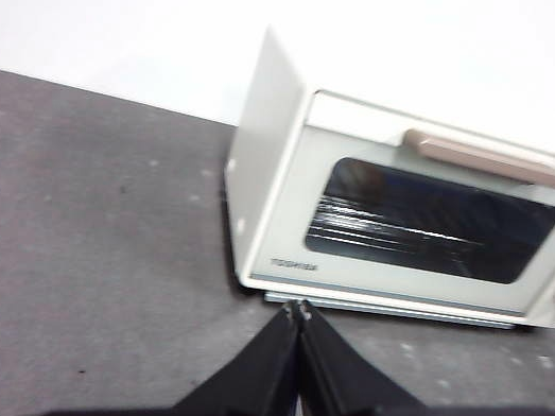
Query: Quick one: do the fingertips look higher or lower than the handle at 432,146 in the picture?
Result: The fingertips are lower in the picture.
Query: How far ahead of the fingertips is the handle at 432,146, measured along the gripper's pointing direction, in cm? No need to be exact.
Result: The forward distance from the fingertips along the gripper's pointing direction to the handle at 432,146 is 22 centimeters.
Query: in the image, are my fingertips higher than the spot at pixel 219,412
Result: Yes.
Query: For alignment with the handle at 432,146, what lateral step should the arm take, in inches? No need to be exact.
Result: For the fingers to line up with the handle at 432,146, the hand should shift 4 inches to the right.
